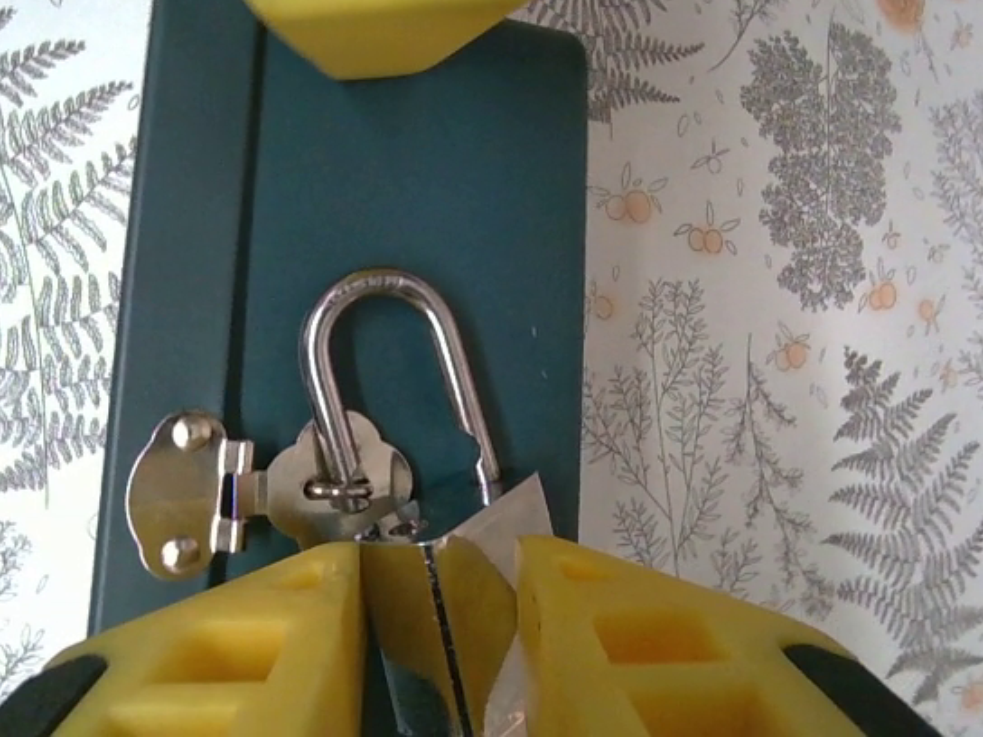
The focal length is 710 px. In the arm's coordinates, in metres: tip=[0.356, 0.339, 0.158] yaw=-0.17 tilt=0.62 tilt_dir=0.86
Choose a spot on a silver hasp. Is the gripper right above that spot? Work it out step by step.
Silver hasp: pixel (201, 494)
Going straight down, the gripper lands at: (440, 571)
Gap right in the picture ≈ -0.029 m
Gap up in the picture ≈ 0.010 m
Picture right, in the arm's axes = (cos(yaw), sin(yaw)) = (cos(-0.17), sin(-0.17)) = (0.986, -0.169)
Picture up, in the arm's axes = (-sin(yaw), cos(yaw)) = (0.169, 0.986)
Move = gap right × picture right + gap up × picture up = -0.029 × (0.986, -0.169) + 0.010 × (0.169, 0.986) = (-0.027, 0.015) m
New position = tip + move = (0.356, 0.339) + (-0.027, 0.015) = (0.329, 0.354) m
Length of the move = √((-0.027)² + 0.015²) = 0.031 m
Lined up (within 0.02 m)? 0.031 ≥ 0.02, so no
